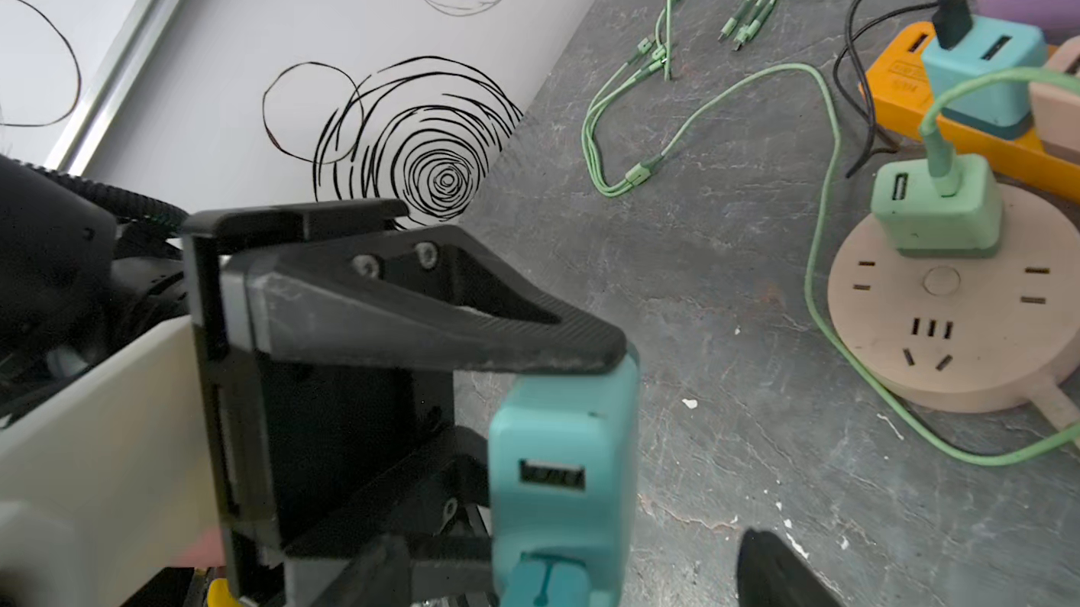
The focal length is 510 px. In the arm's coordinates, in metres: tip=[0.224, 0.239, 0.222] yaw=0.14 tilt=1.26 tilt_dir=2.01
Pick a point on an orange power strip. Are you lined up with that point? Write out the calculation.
Orange power strip: pixel (904, 79)
Going straight down, the gripper lands at: (564, 556)
Error right in the picture ~ 0.103 m
Error up in the picture ~ 0.238 m
Picture right, in the arm's axes = (cos(yaw), sin(yaw)) = (cos(0.14), sin(0.14)) = (0.990, 0.140)
Picture up, in the arm's axes = (-sin(yaw), cos(yaw)) = (-0.140, 0.990)
Move = error right * picture right + error up * picture up = 0.103 * (0.990, 0.140) + 0.238 * (-0.140, 0.990) = (0.069, 0.250) m
Target = tip + move = (0.224, 0.239) + (0.069, 0.250) = (0.293, 0.489) m
Distance to move = sqrt(0.069**2 + 0.250**2) = 0.259 m
Lined up (within 0.02 m)? 0.259 >= 0.02, so no
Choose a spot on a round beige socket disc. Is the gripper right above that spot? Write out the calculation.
Round beige socket disc: pixel (961, 330)
Going straight down, the gripper lands at: (564, 556)
Error right in the picture ~ 0.069 m
Error up in the picture ~ 0.097 m
Picture right, in the arm's axes = (cos(yaw), sin(yaw)) = (cos(0.14), sin(0.14)) = (0.990, 0.140)
Picture up, in the arm's axes = (-sin(yaw), cos(yaw)) = (-0.140, 0.990)
Move = error right * picture right + error up * picture up = 0.069 * (0.990, 0.140) + 0.097 * (-0.140, 0.990) = (0.055, 0.106) m
Target = tip + move = (0.224, 0.239) + (0.055, 0.106) = (0.279, 0.345) m
Distance to move = sqrt(0.055**2 + 0.106**2) = 0.119 m
Lined up (within 0.02 m)? 0.119 >= 0.02, so no
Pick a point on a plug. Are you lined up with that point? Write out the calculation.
Plug: pixel (1001, 43)
Going straight down, the gripper lands at: (564, 556)
Error right in the picture ~ 0.132 m
Error up in the picture ~ 0.183 m
Picture right, in the arm's axes = (cos(yaw), sin(yaw)) = (cos(0.14), sin(0.14)) = (0.990, 0.140)
Picture up, in the arm's axes = (-sin(yaw), cos(yaw)) = (-0.140, 0.990)
Move = error right * picture right + error up * picture up = 0.132 * (0.990, 0.140) + 0.183 * (-0.140, 0.990) = (0.105, 0.200) m
Target = tip + move = (0.224, 0.239) + (0.105, 0.200) = (0.329, 0.439) m
Distance to move = sqrt(0.105**2 + 0.200**2) = 0.226 m
Lined up (within 0.02 m)? 0.226 >= 0.02, so no
